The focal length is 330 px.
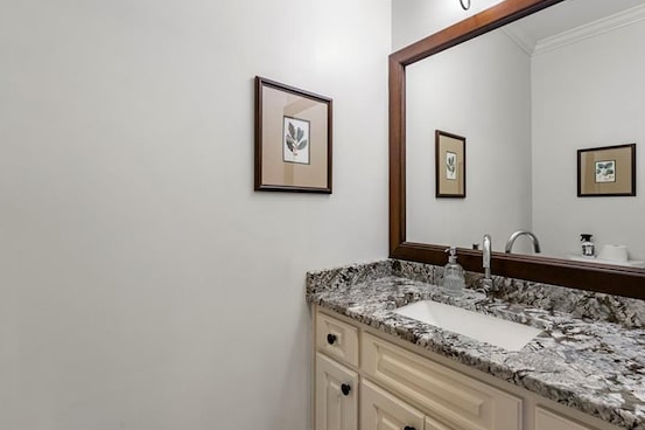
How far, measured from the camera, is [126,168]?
3.19 ft

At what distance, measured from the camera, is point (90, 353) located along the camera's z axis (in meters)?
0.94

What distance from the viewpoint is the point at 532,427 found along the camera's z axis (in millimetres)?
760

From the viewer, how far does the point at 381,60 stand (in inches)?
66.3

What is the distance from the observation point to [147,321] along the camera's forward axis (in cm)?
103

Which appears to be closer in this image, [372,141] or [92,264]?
[92,264]

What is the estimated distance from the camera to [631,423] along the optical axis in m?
0.60

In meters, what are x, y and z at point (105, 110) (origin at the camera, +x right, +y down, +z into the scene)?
(-0.63, -0.30, 0.93)

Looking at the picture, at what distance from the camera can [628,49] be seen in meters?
1.05

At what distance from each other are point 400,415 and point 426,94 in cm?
139

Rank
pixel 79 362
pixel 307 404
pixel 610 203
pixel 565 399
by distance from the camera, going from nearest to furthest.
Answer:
pixel 565 399 → pixel 79 362 → pixel 610 203 → pixel 307 404

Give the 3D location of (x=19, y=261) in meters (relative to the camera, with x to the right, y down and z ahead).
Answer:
(-0.78, 0.12, 0.83)

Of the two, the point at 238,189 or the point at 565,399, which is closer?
the point at 565,399

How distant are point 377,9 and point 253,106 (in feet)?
3.09

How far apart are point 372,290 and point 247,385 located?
0.63 m

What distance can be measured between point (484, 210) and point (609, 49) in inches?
27.1

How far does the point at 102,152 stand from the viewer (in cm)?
93

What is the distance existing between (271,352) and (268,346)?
29 millimetres

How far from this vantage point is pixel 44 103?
849mm

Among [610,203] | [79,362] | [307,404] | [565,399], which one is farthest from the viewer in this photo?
[307,404]

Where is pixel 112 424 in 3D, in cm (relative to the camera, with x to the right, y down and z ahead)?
(-63, 63, 99)

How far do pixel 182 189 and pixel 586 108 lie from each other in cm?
142

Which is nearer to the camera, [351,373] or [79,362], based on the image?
[79,362]
